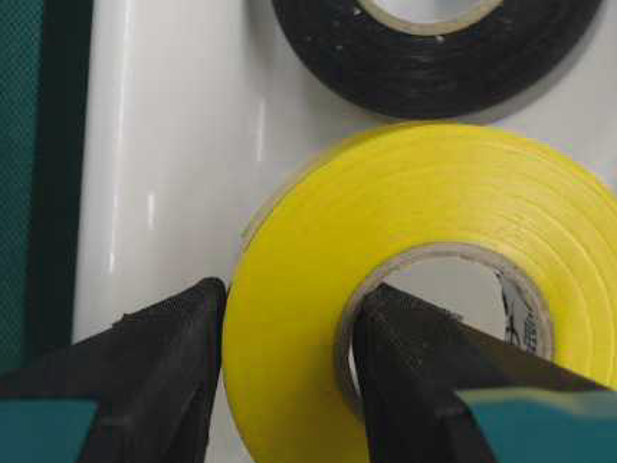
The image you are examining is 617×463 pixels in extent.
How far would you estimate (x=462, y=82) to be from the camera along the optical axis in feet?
0.606

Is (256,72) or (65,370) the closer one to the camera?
(65,370)

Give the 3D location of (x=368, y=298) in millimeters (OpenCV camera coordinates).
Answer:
(9, 10, 134)

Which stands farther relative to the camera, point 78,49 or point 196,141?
point 78,49

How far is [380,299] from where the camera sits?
0.131 metres

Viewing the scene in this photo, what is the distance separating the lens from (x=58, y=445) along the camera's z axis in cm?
7.8

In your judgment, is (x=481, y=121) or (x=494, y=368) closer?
(x=494, y=368)

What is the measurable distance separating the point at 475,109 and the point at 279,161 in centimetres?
4.6

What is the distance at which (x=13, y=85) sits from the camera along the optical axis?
22.5cm

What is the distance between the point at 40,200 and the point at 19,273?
0.019m

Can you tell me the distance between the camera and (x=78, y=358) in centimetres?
11.3

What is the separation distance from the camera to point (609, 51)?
19.4 centimetres

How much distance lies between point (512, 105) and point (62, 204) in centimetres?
10.8

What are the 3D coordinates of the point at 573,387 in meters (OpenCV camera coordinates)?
(0.029, 0.017, 0.102)

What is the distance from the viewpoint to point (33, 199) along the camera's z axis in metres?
0.224

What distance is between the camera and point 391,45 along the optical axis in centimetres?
18.7

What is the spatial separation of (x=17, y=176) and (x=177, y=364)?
0.400 ft
